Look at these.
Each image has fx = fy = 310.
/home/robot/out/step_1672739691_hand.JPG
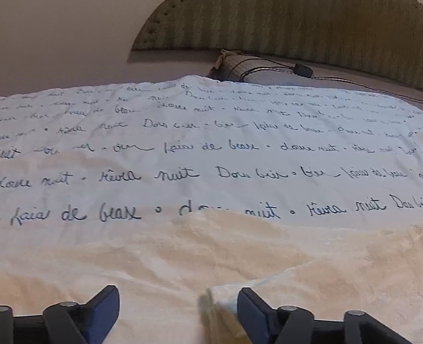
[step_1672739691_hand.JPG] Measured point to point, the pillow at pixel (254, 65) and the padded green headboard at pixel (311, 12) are 0.529 m apart.
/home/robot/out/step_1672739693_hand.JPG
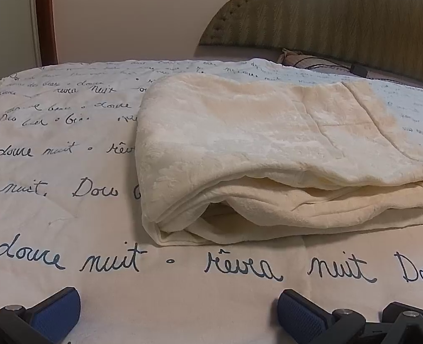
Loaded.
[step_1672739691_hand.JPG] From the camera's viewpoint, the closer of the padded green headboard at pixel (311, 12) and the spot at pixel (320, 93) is the spot at pixel (320, 93).
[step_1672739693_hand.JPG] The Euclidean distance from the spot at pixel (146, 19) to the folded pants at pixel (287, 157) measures 1.396 m.
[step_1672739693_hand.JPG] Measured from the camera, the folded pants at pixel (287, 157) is 0.158 m away.
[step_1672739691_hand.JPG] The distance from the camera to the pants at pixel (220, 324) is 0.153 m.
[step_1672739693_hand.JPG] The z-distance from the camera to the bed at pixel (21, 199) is 0.191 m.
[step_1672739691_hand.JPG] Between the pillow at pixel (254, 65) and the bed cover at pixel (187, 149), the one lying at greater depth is the pillow.
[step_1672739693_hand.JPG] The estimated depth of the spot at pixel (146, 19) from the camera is 1.313 m.
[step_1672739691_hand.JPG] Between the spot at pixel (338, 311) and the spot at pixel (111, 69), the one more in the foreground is the spot at pixel (338, 311).
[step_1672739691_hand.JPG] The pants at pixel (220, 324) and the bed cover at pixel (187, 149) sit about 0.244 m from each other.
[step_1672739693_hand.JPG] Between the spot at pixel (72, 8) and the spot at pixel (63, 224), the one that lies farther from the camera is the spot at pixel (72, 8).
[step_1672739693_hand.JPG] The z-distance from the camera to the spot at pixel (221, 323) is 0.125 m.
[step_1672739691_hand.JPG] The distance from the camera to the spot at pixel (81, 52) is 1.213 m.
